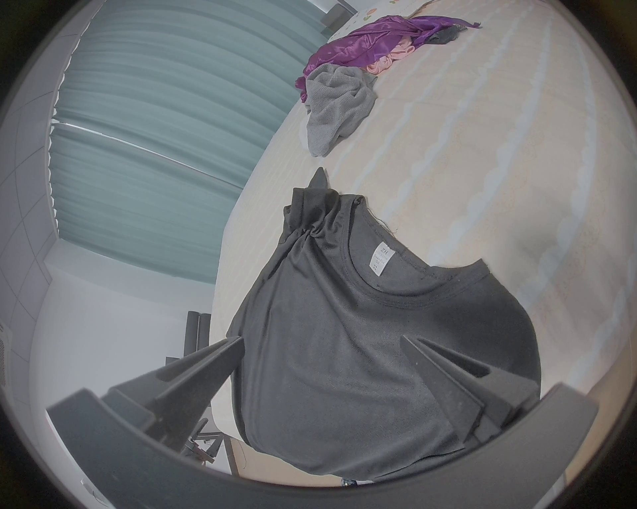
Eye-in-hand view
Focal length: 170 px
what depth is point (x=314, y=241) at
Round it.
About 11 inches.
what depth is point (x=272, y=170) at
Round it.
About 25 inches.
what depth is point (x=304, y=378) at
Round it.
About 8 inches.
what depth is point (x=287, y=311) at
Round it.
About 11 inches.
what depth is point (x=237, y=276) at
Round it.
About 23 inches.
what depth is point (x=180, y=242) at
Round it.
About 65 inches.
